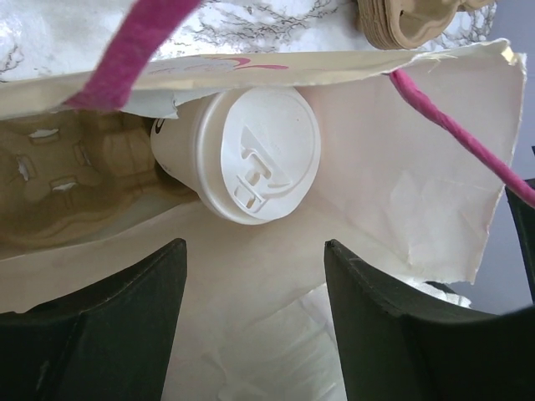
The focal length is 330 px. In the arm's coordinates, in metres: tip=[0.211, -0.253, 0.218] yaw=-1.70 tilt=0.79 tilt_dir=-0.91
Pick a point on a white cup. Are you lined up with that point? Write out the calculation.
White cup: at (244, 146)
Going straight down, the gripper lands at: (209, 213)
Offset right in the image ≈ 0.019 m
Offset up in the image ≈ 0.037 m
Image right, in the arm's axes = (cos(yaw), sin(yaw)) = (cos(-1.70), sin(-1.70)) = (-0.129, -0.992)
Image up, in the arm's axes = (-sin(yaw), cos(yaw)) = (0.992, -0.129)
Move = offset right × image right + offset up × image up = 0.019 × (-0.129, -0.992) + 0.037 × (0.992, -0.129) = (0.034, -0.024) m
New position = tip + move = (0.211, -0.253) + (0.034, -0.024) = (0.245, -0.277) m
Distance to move = √(0.034² + (-0.024)²) = 0.042 m
Lined up (within 0.02 m)? 0.042 ≥ 0.02, so no
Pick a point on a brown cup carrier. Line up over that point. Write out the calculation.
Brown cup carrier: at (75, 167)
Going straight down, the gripper lands at: (209, 213)
Offset right in the image ≈ -0.052 m
Offset up in the image ≈ 0.006 m
Image right, in the arm's axes = (cos(yaw), sin(yaw)) = (cos(-1.70), sin(-1.70)) = (-0.129, -0.992)
Image up, in the arm's axes = (-sin(yaw), cos(yaw)) = (0.992, -0.129)
Move = offset right × image right + offset up × image up = -0.052 × (-0.129, -0.992) + 0.006 × (0.992, -0.129) = (0.013, 0.051) m
New position = tip + move = (0.211, -0.253) + (0.013, 0.051) = (0.224, -0.202) m
Distance to move = √(0.013² + 0.051²) = 0.053 m
Lined up before moving (within 0.02 m)? 0.053 ≥ 0.02, so no
